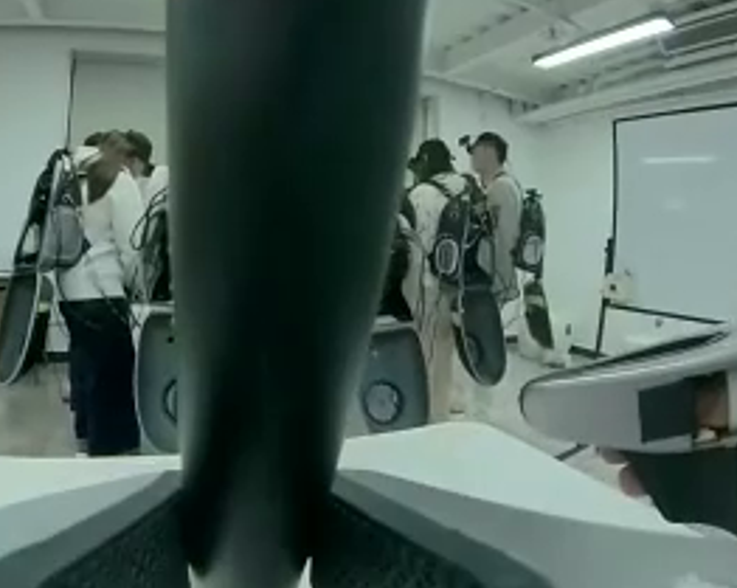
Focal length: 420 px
I want the one farther from the camera, point 257,558 or point 398,384.
Point 398,384
I want the one farther from the camera, point 139,277 or point 572,226.
Point 572,226
I want the one farther from the camera, point 265,538 or point 99,440.
Point 99,440
